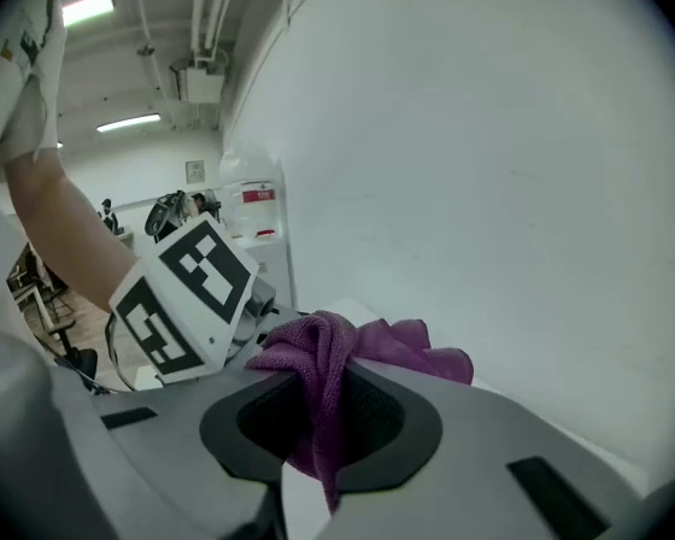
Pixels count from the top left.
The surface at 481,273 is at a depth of 0.29 metres.
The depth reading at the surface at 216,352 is 0.08 metres.
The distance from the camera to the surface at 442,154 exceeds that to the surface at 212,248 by 0.18 metres.
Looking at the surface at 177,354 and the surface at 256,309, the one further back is the surface at 256,309.
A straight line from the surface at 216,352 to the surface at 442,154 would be 0.43 metres long.
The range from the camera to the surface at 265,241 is 0.92 metres.
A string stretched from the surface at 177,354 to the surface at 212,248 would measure 0.07 metres.
